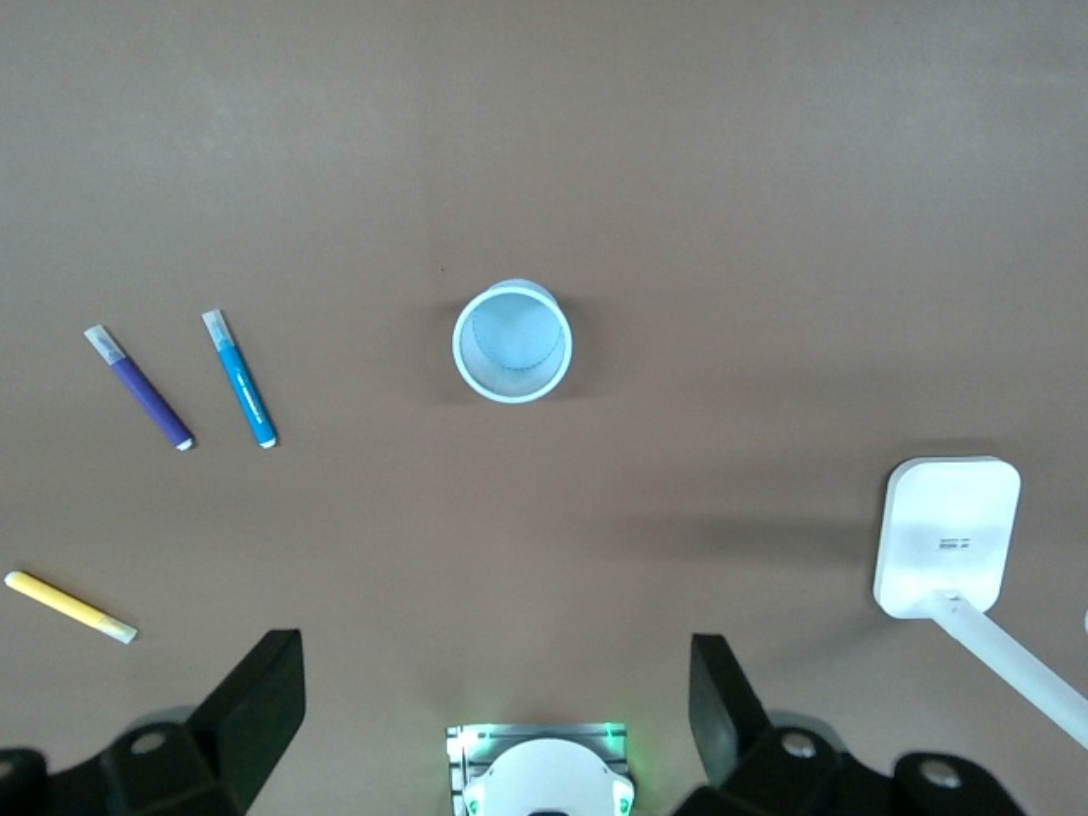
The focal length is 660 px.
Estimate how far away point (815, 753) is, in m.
0.10
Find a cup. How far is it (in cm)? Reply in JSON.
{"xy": [512, 332], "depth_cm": 58.2}
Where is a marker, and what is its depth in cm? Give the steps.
Position in the image: (130, 374)
Opposite edges: (92, 328), (190, 448)
Apparent size = sqrt((190 - 92)**2 + (448 - 328)**2) = 155 px
Physical size ~ 13.5 cm
Depth = focal length * physical size / apparent size = 660 * 13.5 / 155 = 57.5 cm
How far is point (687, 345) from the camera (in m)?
0.59
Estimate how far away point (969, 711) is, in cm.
71.0
